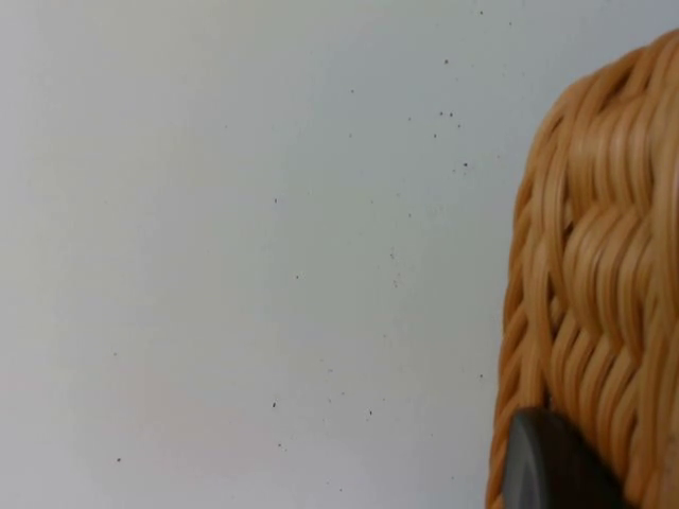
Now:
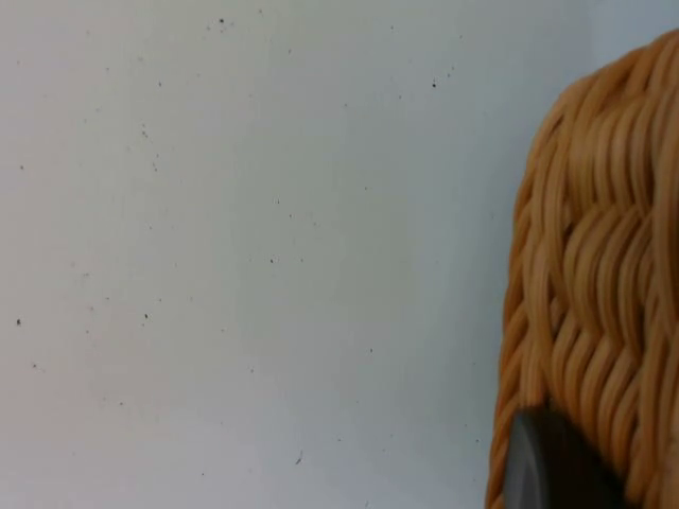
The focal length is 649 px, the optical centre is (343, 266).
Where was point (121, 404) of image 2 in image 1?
[342, 490]
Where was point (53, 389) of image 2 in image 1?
[292, 467]
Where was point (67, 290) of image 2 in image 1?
[316, 380]
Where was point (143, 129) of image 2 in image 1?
[394, 249]
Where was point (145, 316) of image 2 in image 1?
[372, 412]
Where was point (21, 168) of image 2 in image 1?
[298, 274]
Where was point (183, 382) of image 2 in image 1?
[395, 478]
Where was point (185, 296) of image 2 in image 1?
[407, 398]
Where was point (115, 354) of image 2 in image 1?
[344, 443]
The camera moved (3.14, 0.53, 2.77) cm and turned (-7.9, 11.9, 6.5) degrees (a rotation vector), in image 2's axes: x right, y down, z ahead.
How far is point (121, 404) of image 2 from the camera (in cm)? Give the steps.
In image 1: (342, 490)
Lens distortion: small
With the camera's turn undone = (342, 490) rotated by (7.9, -11.9, -6.5) degrees = (228, 403)
Disparity in x = 228 − 121 = 107 px
Pixels from centre = 228 − 343 = -115 px
Depth = (focal length × move right − pixels from centre × move ahead) ÷ disparity = (649 × 3.14 − (-115) × 2.77) ÷ 107 = (2037.86 − (-318.55)) ÷ 107 = 2356.41 ÷ 107 = 22.0 cm
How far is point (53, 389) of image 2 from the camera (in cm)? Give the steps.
In image 1: (292, 467)
Lens distortion: small
With the camera's turn undone = (292, 467) rotated by (7.9, -11.9, -6.5) degrees = (175, 390)
Disparity in x = 175 − 53 = 122 px
Pixels from centre = 175 − 343 = -168 px
Depth = (focal length × move right − pixels from centre × move ahead) ÷ disparity = (649 × 3.14 − (-168) × 2.77) ÷ 122 = (2037.86 − (-465.36)) ÷ 122 = 2503.22 ÷ 122 = 20.5 cm
